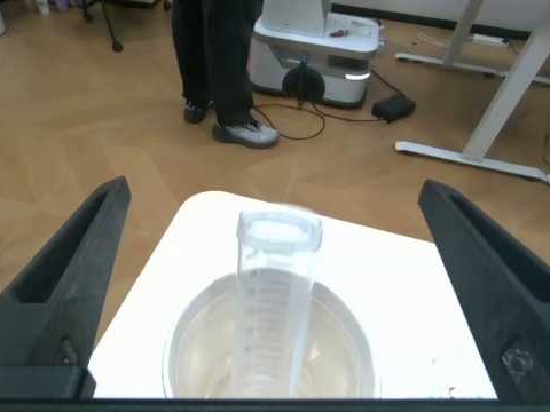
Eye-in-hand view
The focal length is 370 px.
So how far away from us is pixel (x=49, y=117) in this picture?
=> About 153.7 centimeters.
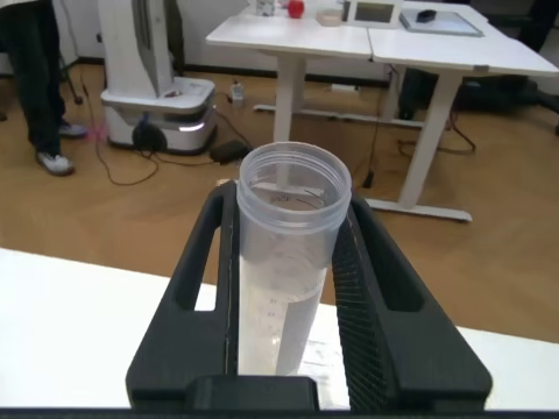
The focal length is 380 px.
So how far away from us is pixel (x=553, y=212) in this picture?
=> About 187.2 centimeters.
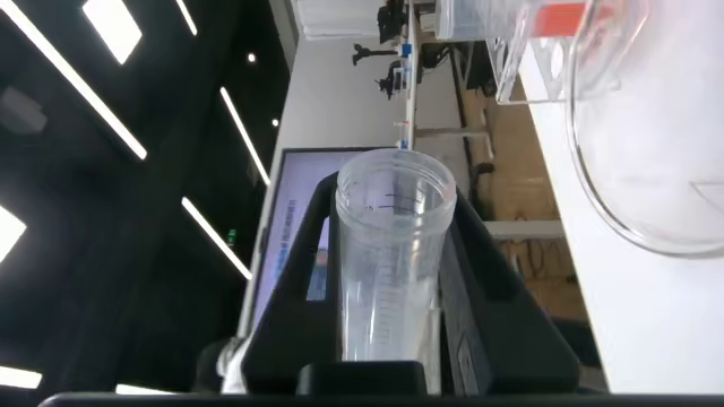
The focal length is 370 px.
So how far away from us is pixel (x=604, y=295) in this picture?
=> About 26.7 centimeters.
